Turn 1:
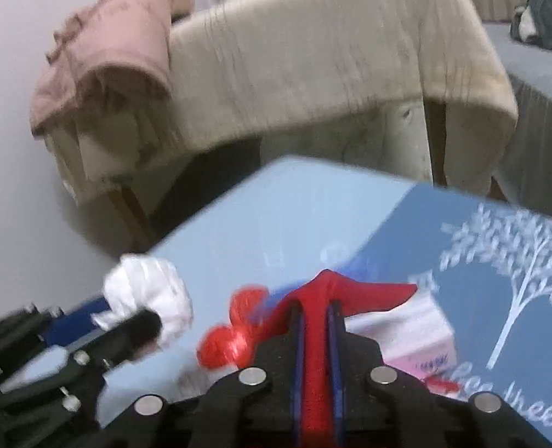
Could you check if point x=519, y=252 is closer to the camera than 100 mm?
no
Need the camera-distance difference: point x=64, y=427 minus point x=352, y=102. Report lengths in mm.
-503 mm
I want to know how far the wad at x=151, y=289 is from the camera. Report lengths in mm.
170 mm
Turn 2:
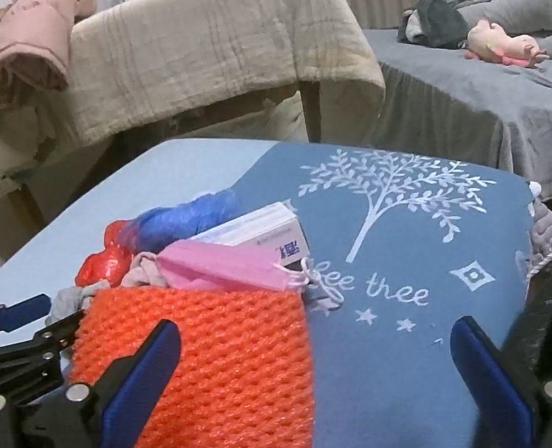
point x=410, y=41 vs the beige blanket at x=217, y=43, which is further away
point x=410, y=41
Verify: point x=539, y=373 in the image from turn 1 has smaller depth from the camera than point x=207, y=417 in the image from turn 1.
no
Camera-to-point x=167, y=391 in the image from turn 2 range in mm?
146 mm
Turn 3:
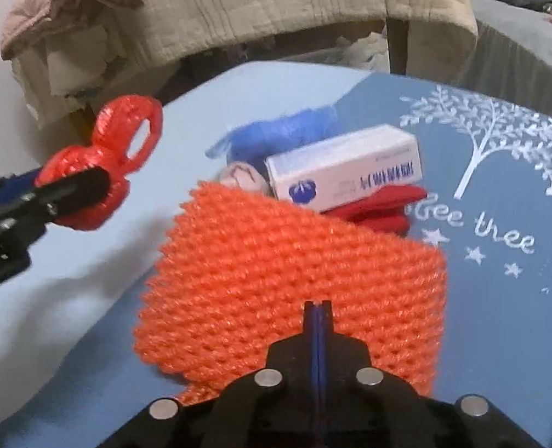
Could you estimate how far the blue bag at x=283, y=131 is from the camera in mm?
258 mm
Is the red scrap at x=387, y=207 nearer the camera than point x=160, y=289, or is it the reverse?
point x=160, y=289
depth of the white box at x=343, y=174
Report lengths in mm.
215 mm
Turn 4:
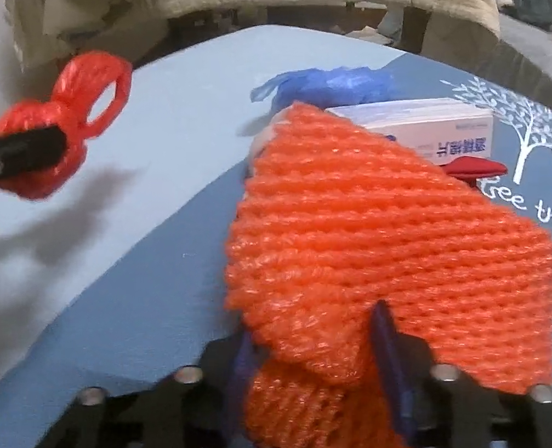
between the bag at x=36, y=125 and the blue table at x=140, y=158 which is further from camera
the blue table
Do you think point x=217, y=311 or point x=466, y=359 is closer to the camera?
point x=466, y=359
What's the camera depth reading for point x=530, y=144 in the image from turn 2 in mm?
618 mm
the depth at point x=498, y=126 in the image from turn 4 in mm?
248 mm
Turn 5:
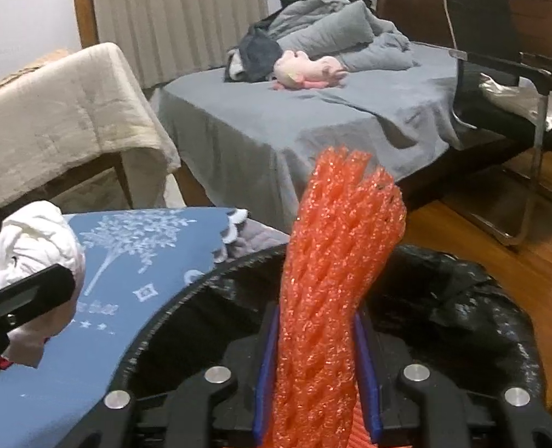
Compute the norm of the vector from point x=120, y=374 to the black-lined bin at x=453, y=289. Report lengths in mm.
299 mm
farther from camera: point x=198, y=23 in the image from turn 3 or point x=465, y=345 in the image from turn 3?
point x=198, y=23 in the image from turn 3
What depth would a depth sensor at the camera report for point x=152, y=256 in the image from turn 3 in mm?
255 mm
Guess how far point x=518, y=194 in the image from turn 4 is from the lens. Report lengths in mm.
189 mm
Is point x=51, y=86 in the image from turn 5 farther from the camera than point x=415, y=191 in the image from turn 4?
yes
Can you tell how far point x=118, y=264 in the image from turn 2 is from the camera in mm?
269 mm
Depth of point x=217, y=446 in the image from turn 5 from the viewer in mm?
64 mm
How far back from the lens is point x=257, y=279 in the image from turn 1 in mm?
367 mm
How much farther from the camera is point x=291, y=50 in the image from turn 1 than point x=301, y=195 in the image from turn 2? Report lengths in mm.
208 mm
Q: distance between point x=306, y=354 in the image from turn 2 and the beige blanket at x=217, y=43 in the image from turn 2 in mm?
619 mm
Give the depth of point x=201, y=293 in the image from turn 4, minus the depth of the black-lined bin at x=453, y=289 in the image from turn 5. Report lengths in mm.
-101 mm
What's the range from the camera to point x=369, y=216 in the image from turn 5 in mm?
103 mm
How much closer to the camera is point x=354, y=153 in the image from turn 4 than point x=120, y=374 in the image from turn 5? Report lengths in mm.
134 mm
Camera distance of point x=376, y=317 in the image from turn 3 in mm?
139 mm
